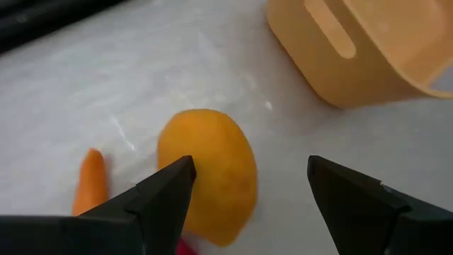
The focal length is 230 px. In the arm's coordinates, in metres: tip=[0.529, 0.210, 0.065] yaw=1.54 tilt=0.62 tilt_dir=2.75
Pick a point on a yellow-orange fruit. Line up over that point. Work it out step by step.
Yellow-orange fruit: at (207, 170)
Where the gripper would land: (248, 170)
Offset right in the picture: about -0.020 m
Offset up in the picture: about -0.001 m
Picture right, in the arm's axes = (cos(yaw), sin(yaw)) = (cos(1.54), sin(1.54)) = (0.031, 1.000)
Picture up, in the arm's axes = (-sin(yaw), cos(yaw)) = (-1.000, 0.031)
Move = offset right * picture right + offset up * picture up = -0.020 * (0.031, 1.000) + (-0.001) * (-1.000, 0.031) = (0.000, -0.020) m
Goal = tip + move = (0.529, 0.210) + (0.000, -0.020) = (0.529, 0.190) m
Distance to move = sqrt(0.000^2 + (-0.020)^2) = 0.02000 m
Lined up before moving (within 0.02 m)? 0.02000 >= 0.02, so no
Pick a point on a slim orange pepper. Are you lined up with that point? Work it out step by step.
Slim orange pepper: at (90, 180)
Where the gripper would land: (248, 170)
Offset right in the picture: about -0.081 m
Offset up in the picture: about -0.004 m
Picture right, in the arm's axes = (cos(yaw), sin(yaw)) = (cos(1.54), sin(1.54)) = (0.031, 1.000)
Picture up, in the arm's axes = (-sin(yaw), cos(yaw)) = (-1.000, 0.031)
Move = offset right * picture right + offset up * picture up = -0.081 * (0.031, 1.000) + (-0.004) * (-1.000, 0.031) = (0.001, -0.081) m
Goal = tip + move = (0.529, 0.210) + (0.001, -0.081) = (0.530, 0.129) m
Distance to move = sqrt(0.001^2 + (-0.081)^2) = 0.081 m
Lined up (within 0.02 m)? 0.081 >= 0.02, so no
